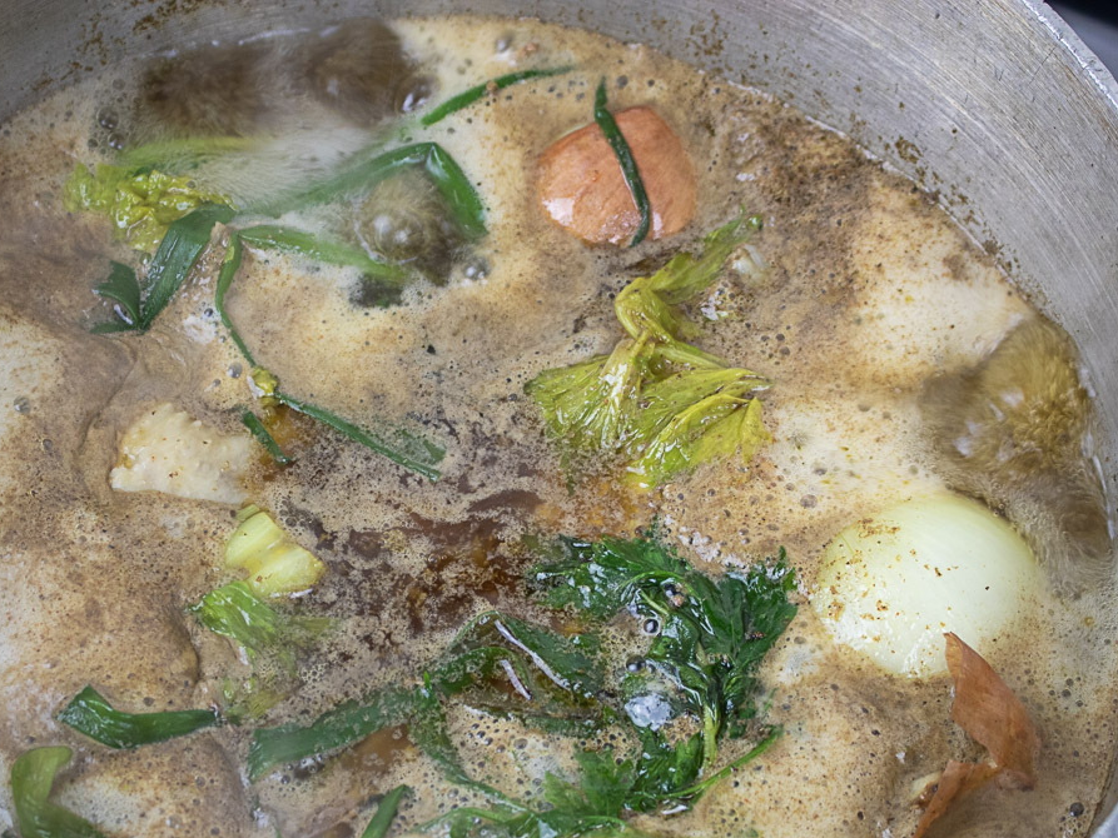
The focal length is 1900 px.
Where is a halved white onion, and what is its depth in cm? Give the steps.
Position in the image: (923, 580)
Edge pixels: (813, 604), (1034, 557)
Apparent size = √((1034 - 813)² + (604 - 557)²) = 226 px
Physical size ≈ 6.7 cm
Depth = focal length × physical size / apparent size = 1900 × 6.7 / 226 = 56.3 cm
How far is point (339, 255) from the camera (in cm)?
63.1
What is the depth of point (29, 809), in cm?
53.9
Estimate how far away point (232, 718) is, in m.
0.557
